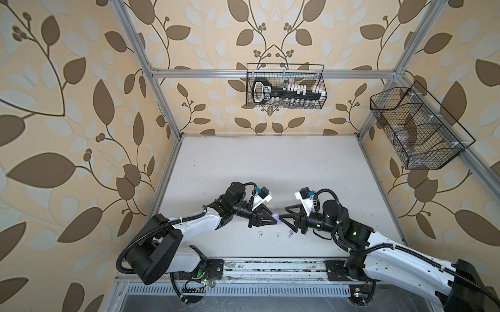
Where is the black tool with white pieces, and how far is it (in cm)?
(263, 91), 84.7 cm
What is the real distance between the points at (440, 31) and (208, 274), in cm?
128.4
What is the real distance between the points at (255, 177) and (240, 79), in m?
0.515
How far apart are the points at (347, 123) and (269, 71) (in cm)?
60.4
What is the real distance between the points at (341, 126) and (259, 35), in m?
0.726
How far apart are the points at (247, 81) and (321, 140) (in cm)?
59.2
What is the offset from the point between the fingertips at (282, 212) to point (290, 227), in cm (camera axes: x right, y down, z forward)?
2.0, 3.4, -5.6
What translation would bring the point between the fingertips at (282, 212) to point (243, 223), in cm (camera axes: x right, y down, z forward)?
-14.4, 3.1, -2.4
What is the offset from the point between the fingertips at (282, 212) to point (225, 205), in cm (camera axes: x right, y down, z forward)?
-20.8, -3.7, -3.9
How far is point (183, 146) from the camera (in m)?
1.195
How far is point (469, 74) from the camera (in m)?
0.628
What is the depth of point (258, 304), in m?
0.689
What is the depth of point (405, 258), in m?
0.489
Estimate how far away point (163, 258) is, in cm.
42.3
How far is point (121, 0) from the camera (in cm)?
73.0
